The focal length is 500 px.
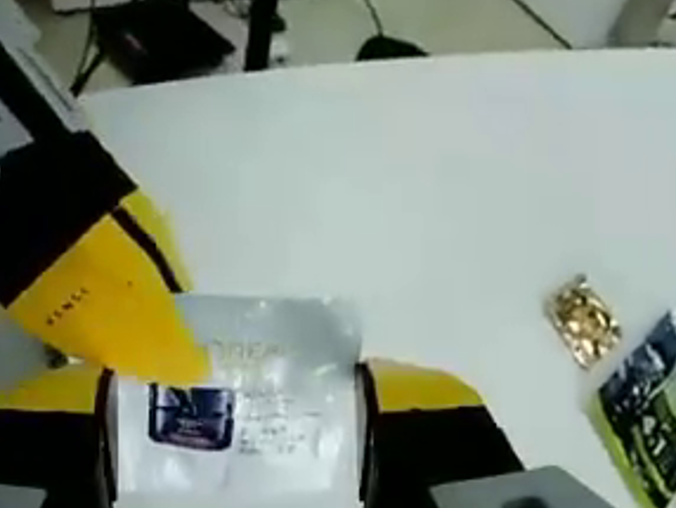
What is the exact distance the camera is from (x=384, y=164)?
0.381 m

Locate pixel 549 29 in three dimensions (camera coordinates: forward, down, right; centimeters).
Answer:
(250.2, -119.6, 128.2)

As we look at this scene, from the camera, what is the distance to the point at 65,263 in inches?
3.45

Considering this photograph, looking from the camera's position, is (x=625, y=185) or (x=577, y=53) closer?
(x=625, y=185)

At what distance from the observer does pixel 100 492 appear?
0.218 ft

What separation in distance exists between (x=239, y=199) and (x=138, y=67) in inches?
50.30

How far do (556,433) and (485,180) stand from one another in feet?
0.695

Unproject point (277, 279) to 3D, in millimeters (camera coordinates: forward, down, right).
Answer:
(300, 16, -36)

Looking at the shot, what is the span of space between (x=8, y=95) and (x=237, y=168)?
240 mm

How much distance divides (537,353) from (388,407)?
0.263m

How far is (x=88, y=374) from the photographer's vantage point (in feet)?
0.317

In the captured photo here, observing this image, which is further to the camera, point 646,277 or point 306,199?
point 646,277

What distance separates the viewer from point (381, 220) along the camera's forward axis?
13.71 inches

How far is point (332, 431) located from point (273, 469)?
0.062ft

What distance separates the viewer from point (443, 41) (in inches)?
80.69

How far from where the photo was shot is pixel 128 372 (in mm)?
103

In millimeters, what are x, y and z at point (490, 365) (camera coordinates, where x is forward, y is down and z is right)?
(307, 73, 99)

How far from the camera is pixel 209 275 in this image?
28.7cm

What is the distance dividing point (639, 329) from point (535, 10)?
2.769m

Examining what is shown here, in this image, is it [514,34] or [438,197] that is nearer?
[438,197]

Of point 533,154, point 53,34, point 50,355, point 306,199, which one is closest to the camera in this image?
point 50,355

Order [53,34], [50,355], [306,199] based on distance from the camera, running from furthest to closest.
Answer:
[53,34] → [306,199] → [50,355]

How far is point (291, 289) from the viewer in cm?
29.9
